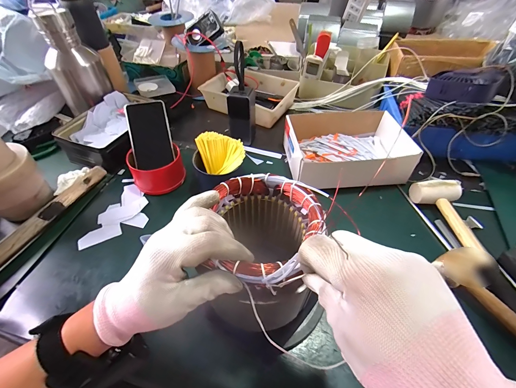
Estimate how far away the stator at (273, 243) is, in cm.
32.0
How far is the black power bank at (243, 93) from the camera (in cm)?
57.5
